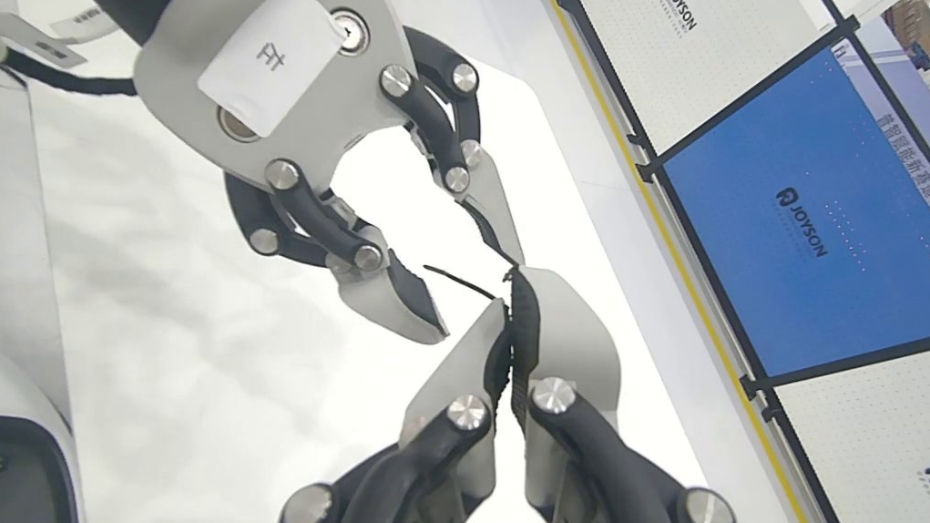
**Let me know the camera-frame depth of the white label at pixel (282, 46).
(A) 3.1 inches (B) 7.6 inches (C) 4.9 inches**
C

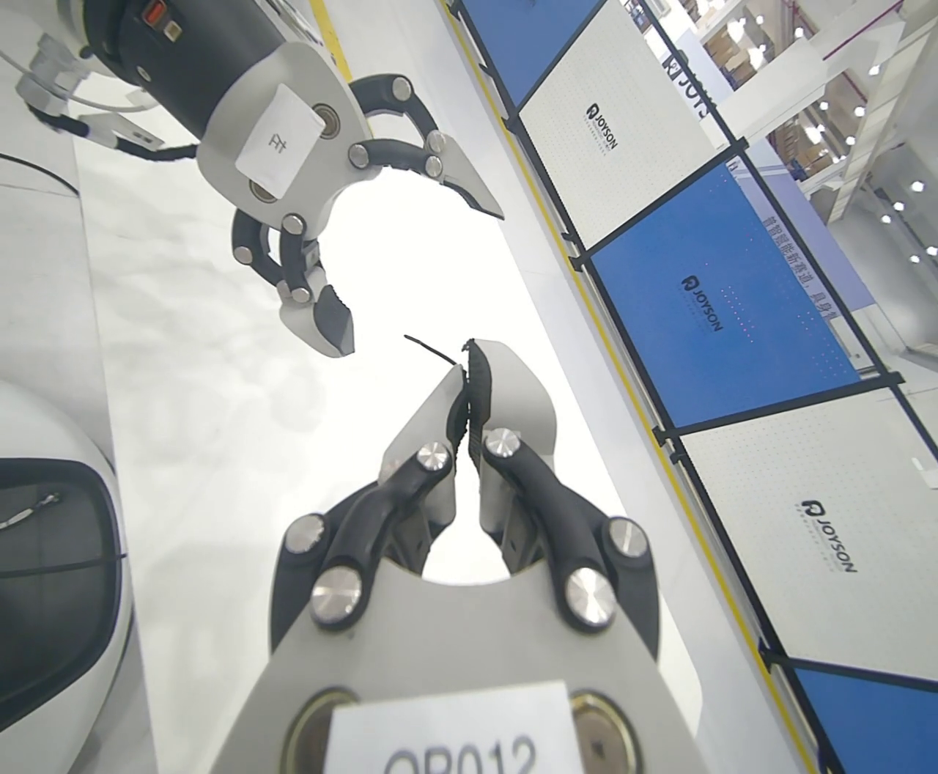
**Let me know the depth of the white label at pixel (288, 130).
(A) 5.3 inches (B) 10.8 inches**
A

